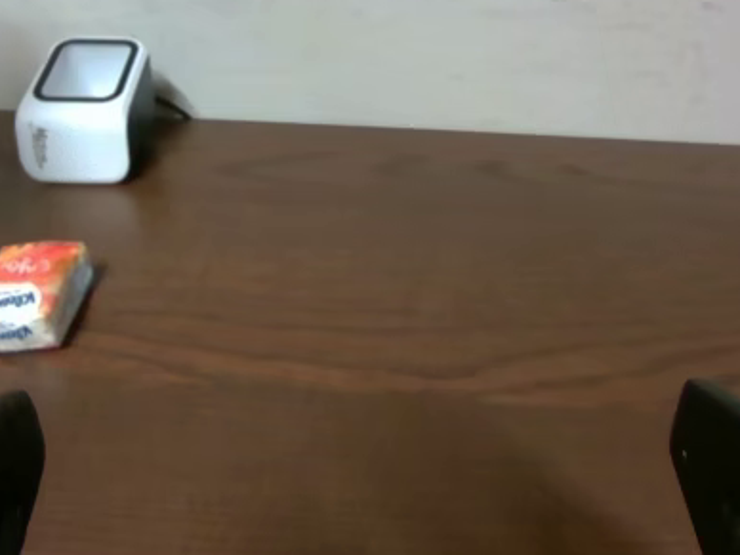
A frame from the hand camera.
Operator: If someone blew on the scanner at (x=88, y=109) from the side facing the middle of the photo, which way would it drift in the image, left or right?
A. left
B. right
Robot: A
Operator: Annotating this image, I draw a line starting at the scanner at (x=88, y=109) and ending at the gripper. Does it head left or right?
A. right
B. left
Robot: A
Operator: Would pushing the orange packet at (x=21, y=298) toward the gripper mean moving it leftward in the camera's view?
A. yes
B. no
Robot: B
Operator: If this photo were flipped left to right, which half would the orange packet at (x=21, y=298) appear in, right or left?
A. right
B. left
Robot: A
